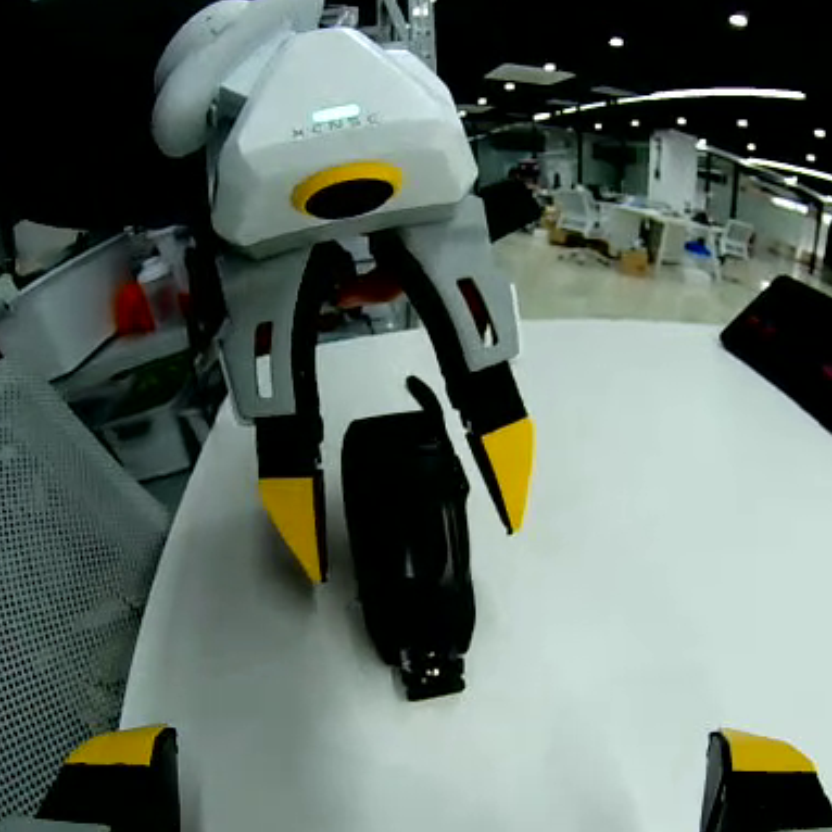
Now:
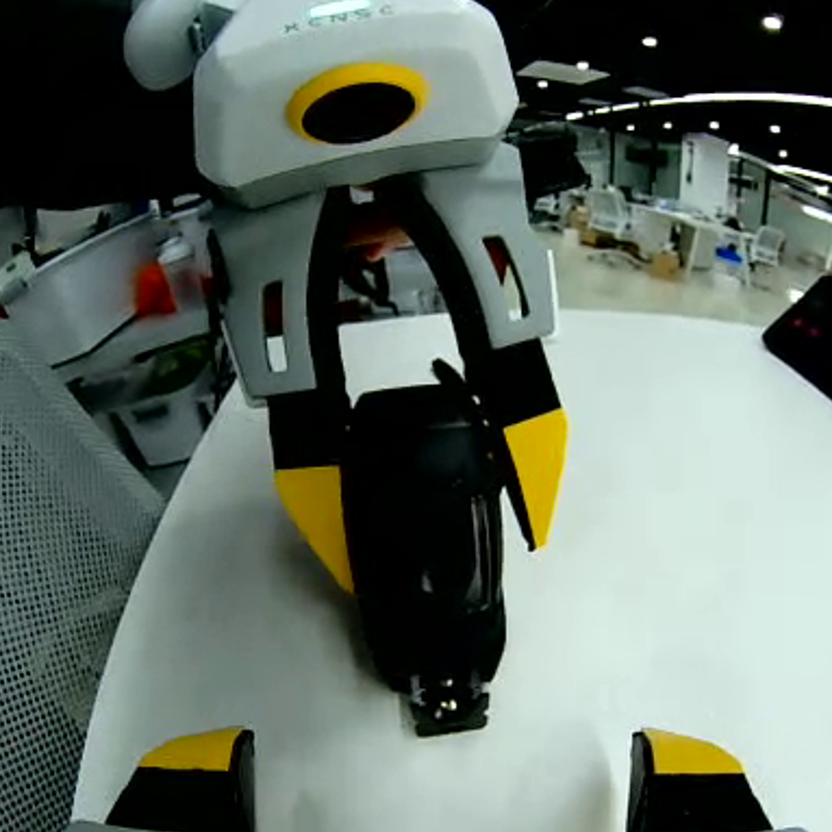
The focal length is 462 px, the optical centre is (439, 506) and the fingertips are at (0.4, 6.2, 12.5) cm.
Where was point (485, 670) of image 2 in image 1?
[461, 643]
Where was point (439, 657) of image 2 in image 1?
[425, 631]
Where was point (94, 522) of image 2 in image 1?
[108, 538]
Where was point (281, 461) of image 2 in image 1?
[264, 473]
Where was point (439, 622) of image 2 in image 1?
[422, 601]
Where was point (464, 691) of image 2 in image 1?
[445, 661]
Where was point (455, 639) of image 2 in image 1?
[435, 615]
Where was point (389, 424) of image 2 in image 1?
[380, 447]
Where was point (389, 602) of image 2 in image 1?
[379, 587]
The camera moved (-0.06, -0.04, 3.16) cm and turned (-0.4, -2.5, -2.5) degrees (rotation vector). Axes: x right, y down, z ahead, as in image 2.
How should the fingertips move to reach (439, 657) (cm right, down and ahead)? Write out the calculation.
In image 1: (425, 631)
Lens distortion: small
Corrected for the turn = (425, 631) rotated by (0.4, 2.5, 2.5) degrees = (440, 627)
Shift in y = 627 - 657 = -30 px
Pixels from centre = 627 - 506 = 121 px
Depth = (focal length · move down - pixels from centre · move ahead) / shift = (462 · (-0.04) - 121 · 3.16) / (-30) = (-18.48 - 382.36) / (-30) = -400.84 / (-30) = 13.4 cm
Right of the camera ≈ 0.0 cm
Down from the camera ≈ 4.5 cm
From the fingertips = (right, down, depth) - fingertips = (0.0, 4.5, 13.4) - (0.4, 6.2, 12.5) = (-0.4, -1.7, 0.9) cm
Between the fingers? maybe
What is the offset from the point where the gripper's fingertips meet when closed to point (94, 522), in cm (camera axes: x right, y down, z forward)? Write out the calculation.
In image 1: (108, 538)
Lens distortion: too large to triangulate
Depth ≈ 21.0 cm
Right of the camera ≈ -19.7 cm
Down from the camera ≈ 0.9 cm
From the fingertips = (right, down, depth) - fingertips = (-19.7, 0.9, 21.0) - (0.4, 6.2, 12.5) = (-20.1, -5.3, 8.5) cm
Between the fingers? no
